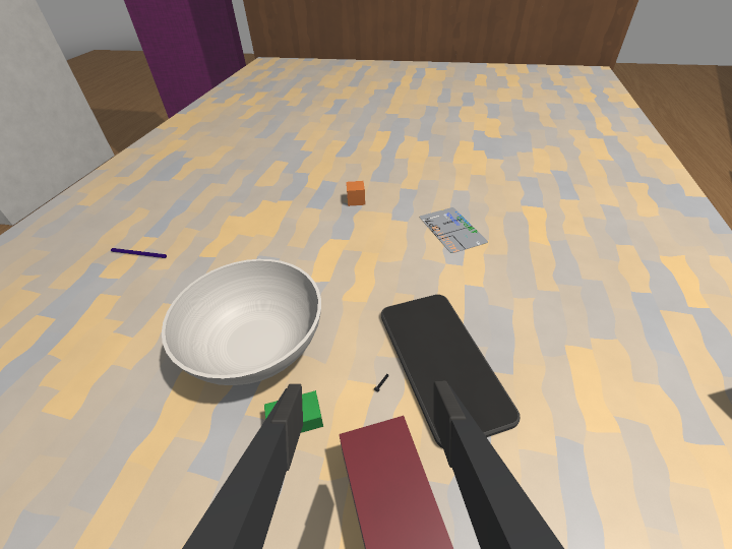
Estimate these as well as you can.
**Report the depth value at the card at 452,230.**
I'd say 50.9 cm.

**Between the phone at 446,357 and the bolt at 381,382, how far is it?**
I get 6.5 cm.

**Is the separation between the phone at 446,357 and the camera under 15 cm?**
No

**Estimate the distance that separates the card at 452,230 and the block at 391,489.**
My estimate is 33.7 cm.

